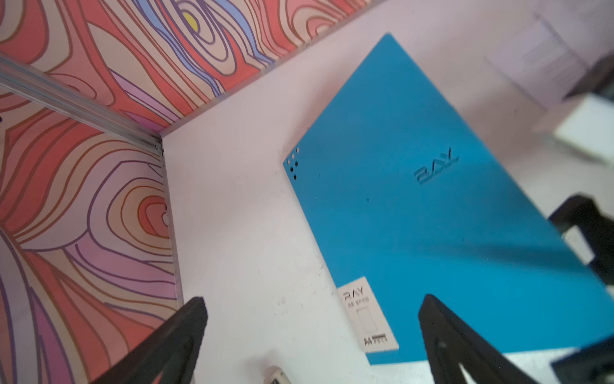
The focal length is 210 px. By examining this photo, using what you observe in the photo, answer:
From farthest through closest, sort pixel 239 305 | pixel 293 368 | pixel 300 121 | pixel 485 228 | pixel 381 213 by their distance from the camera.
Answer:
pixel 300 121 > pixel 239 305 > pixel 293 368 > pixel 381 213 > pixel 485 228

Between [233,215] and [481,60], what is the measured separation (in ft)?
1.597

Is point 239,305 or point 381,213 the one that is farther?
point 239,305

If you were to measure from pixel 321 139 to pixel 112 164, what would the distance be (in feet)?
1.463

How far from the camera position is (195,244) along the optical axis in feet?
1.391

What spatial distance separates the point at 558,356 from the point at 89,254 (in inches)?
25.91

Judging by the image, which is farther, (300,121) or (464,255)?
(300,121)

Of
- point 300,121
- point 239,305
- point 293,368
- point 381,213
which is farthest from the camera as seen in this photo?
point 300,121

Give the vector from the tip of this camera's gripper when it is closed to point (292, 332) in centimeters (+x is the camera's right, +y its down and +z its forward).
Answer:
(-2.5, 15.6, 23.8)

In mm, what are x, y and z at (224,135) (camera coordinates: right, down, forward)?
(-184, -109, 467)

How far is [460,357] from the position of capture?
2.79 inches

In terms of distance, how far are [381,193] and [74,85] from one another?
0.582 m

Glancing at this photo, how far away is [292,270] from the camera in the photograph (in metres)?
0.354

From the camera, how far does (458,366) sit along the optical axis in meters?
0.076

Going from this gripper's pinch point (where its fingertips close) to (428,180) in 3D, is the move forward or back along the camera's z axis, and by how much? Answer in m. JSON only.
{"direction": "forward", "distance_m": 0.135}

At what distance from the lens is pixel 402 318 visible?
0.257 m

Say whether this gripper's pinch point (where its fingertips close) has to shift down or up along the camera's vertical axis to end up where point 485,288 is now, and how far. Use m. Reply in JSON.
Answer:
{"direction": "down", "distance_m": 0.035}

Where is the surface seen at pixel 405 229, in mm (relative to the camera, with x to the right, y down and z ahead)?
(112, 44, 248)

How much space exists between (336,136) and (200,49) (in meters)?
0.334

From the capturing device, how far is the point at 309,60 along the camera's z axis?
0.443 meters

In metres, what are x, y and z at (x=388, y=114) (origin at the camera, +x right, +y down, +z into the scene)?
(0.095, -0.083, 0.255)

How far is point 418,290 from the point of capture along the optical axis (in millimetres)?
242

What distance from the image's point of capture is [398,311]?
0.260m

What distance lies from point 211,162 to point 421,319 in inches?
18.11

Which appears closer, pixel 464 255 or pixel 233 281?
pixel 464 255

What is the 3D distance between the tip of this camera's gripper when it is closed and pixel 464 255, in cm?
19.1

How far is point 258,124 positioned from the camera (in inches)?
17.53
